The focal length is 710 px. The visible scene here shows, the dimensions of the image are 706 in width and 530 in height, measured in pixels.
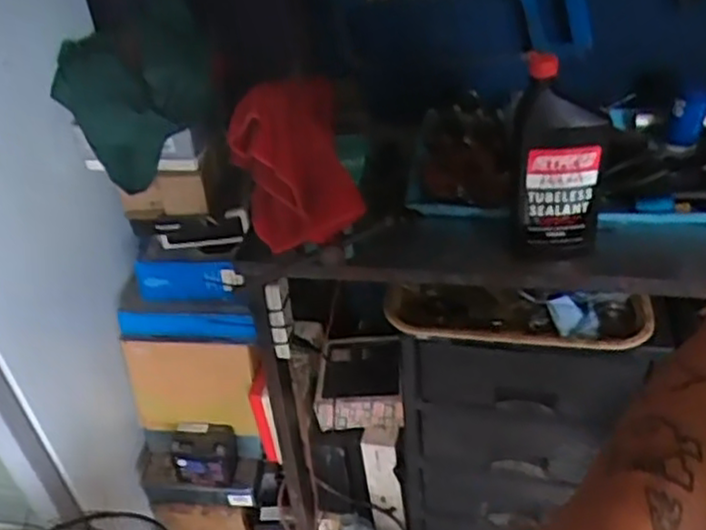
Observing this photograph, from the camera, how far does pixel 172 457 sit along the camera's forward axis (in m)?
1.38

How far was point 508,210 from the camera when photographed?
1.01 metres

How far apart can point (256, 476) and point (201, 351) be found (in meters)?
0.34

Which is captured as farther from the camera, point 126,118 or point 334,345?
point 334,345

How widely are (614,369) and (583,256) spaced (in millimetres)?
186

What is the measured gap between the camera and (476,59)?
1.19m

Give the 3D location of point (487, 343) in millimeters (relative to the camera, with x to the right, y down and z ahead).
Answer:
(187, 109, 1005)

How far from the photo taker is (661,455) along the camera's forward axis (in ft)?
1.04

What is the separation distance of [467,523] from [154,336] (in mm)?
658

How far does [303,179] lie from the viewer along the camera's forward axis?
0.78 meters

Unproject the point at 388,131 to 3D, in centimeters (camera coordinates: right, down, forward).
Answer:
(5.6, -21.2, 113.3)

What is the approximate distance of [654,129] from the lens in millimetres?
1142

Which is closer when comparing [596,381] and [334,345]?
[596,381]

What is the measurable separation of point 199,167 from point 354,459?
633 millimetres

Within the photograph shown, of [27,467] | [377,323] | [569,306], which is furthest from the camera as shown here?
[377,323]

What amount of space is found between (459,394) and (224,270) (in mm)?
455

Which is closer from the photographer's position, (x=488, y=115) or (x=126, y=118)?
(x=126, y=118)

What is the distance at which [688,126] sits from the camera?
1095mm

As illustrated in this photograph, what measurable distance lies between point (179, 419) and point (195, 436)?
0.06m

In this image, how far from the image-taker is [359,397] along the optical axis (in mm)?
1294

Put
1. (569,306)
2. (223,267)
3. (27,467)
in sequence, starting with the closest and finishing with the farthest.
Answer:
(569,306), (27,467), (223,267)

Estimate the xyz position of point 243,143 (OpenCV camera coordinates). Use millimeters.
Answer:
(-129, -144, 835)

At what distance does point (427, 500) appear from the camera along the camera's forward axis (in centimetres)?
126.3
